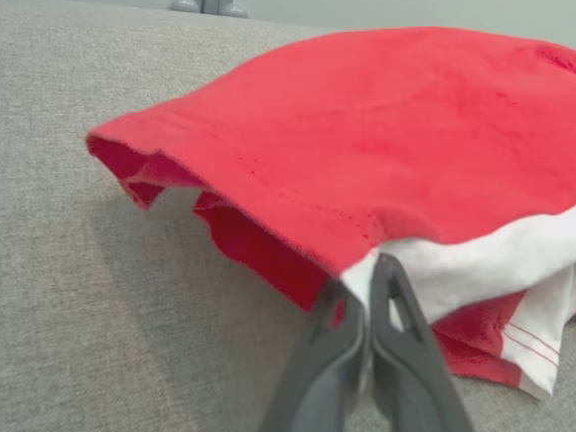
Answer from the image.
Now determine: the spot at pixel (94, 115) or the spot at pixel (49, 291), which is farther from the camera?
the spot at pixel (94, 115)
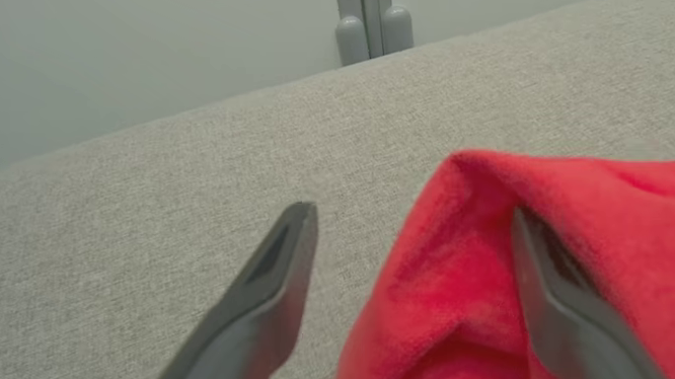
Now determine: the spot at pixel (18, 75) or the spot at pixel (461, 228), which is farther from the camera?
the spot at pixel (18, 75)
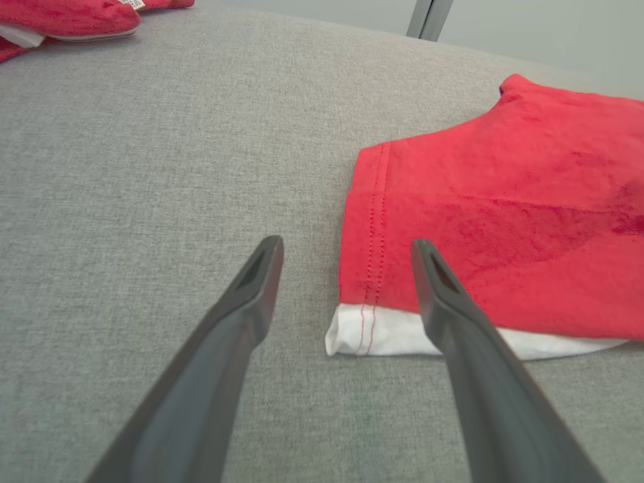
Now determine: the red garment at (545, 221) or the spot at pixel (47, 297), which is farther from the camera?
the red garment at (545, 221)
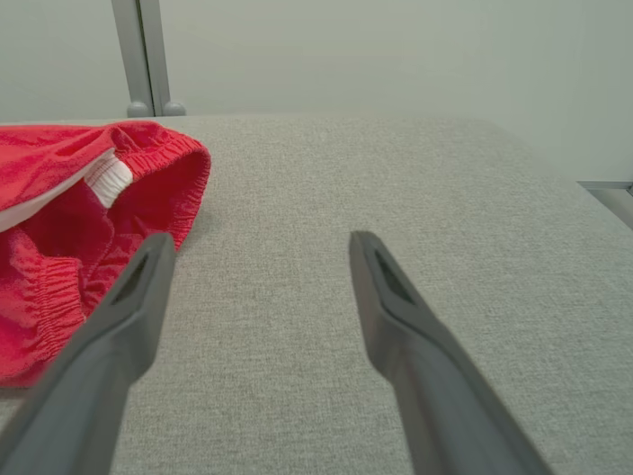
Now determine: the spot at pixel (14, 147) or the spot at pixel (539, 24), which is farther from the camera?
the spot at pixel (539, 24)
